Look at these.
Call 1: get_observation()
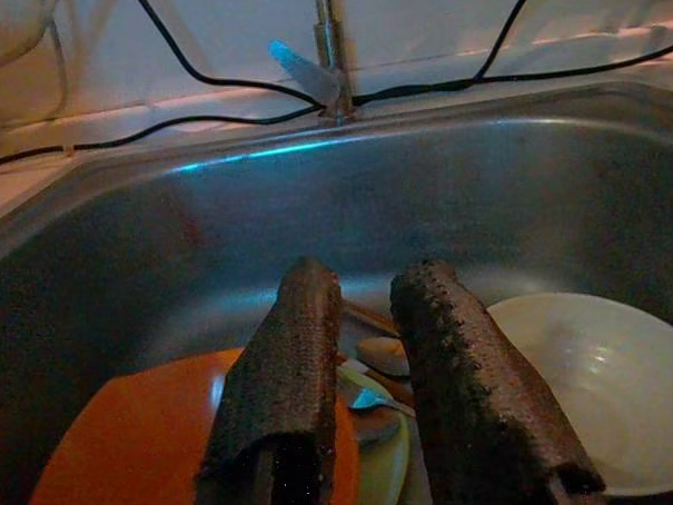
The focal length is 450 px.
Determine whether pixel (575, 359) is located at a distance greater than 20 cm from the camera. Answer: yes
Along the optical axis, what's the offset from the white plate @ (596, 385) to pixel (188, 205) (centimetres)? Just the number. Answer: 11.9
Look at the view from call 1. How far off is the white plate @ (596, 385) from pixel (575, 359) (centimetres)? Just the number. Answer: 2.2
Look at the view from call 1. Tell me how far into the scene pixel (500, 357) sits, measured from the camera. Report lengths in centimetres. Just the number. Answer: 6.7
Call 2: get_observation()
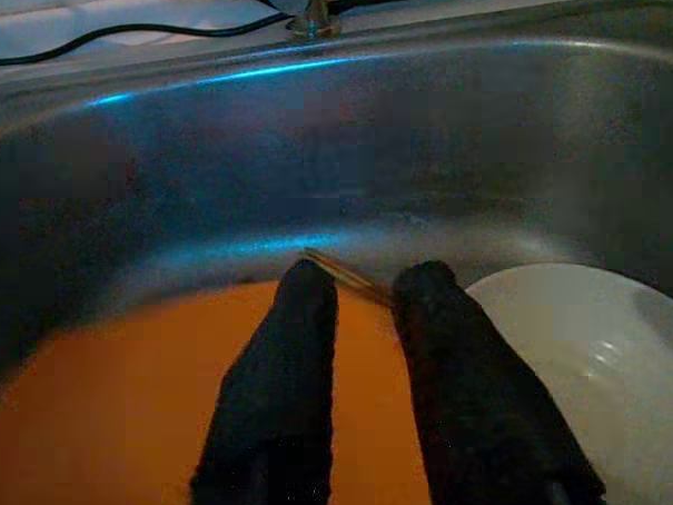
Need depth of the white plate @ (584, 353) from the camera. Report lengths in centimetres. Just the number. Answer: 27.7
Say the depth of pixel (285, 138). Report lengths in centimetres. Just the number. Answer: 34.6
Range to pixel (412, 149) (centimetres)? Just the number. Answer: 34.7
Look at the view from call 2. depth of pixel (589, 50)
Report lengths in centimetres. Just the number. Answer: 28.0
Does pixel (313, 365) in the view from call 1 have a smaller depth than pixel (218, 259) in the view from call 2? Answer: yes
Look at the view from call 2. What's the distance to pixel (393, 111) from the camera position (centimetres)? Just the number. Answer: 32.9
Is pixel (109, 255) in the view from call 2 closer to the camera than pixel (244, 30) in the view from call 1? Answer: yes
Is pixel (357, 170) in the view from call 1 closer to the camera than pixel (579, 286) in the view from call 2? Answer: no
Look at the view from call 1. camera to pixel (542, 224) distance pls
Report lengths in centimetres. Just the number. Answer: 39.3
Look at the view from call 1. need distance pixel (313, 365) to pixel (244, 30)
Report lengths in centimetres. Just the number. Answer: 45.0
